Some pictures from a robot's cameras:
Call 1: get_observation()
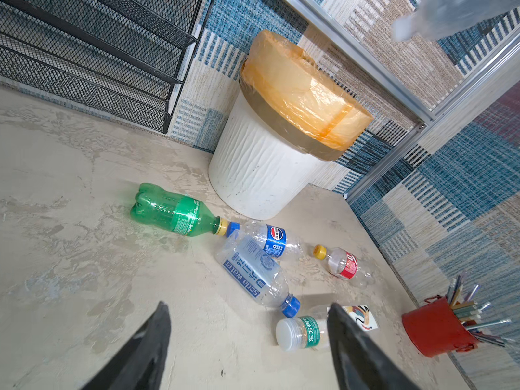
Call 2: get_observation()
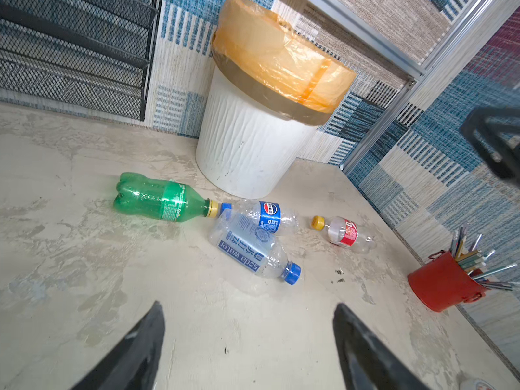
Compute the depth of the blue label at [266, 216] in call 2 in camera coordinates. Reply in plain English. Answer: It's roughly 16.2 inches from the lens.
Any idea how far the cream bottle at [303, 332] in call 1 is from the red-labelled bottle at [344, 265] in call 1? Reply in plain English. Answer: That's roughly 8.7 inches.
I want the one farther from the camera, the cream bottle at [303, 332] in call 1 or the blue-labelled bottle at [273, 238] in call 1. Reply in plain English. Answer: It's the blue-labelled bottle.
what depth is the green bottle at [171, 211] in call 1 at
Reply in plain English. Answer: 13.7 inches or so.
